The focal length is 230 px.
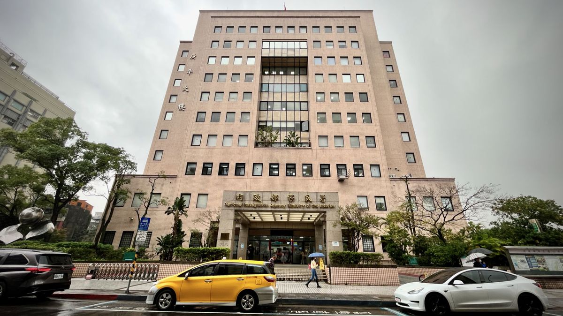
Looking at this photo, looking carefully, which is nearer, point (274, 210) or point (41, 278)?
point (41, 278)

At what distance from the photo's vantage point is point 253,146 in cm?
2884

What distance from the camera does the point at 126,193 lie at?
83.2 ft

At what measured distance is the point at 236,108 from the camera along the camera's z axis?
1244 inches

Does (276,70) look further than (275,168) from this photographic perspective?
Yes

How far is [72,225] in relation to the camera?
57750 millimetres

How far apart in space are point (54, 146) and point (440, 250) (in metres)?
36.5

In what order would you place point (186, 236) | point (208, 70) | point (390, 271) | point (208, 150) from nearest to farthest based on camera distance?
point (390, 271), point (186, 236), point (208, 150), point (208, 70)

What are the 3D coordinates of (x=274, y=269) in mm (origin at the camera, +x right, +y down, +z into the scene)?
(-579, 8867, 17922)

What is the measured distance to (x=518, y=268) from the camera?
14172mm

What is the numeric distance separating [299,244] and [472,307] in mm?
20652

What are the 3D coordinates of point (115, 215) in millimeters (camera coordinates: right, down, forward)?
(-18985, 6579, 25781)

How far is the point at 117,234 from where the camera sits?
24906 mm

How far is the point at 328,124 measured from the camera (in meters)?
30.0

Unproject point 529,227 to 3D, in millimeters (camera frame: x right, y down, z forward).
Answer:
(28800, 8023, 26109)

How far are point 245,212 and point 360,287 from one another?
10.5 metres

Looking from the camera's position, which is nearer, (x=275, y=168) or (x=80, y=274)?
(x=80, y=274)

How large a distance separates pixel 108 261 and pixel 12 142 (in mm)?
20520

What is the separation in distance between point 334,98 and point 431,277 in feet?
88.6

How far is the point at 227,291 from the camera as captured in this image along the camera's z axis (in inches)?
303

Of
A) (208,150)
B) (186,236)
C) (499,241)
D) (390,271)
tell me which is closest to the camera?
(390,271)

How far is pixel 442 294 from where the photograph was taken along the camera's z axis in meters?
7.01

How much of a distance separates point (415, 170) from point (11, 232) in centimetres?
4170
